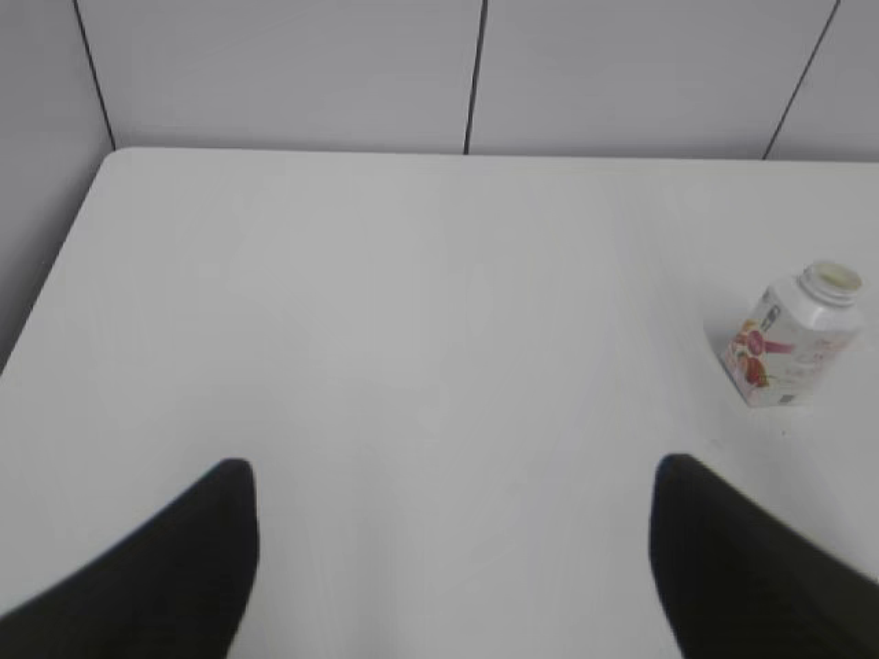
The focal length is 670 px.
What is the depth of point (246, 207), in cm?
68.6
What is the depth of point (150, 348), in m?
0.538
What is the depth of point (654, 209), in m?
0.748
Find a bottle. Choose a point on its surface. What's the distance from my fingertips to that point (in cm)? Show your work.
Where the fingertips would meet: pixel (454, 506), depth ≈ 12.0 cm
Bottle: pixel (804, 319), depth ≈ 49.1 cm
Forward = object depth - fingertip depth = 49.1 - 12.0 = 37.1 cm
Right of the fingertips ≈ 26.0 cm
Down from the fingertips ≈ -2.7 cm
Total distance = √(forward² + right² + down²) = √(37.1² + 26.0² + (-2.7)²) = 45.4 cm
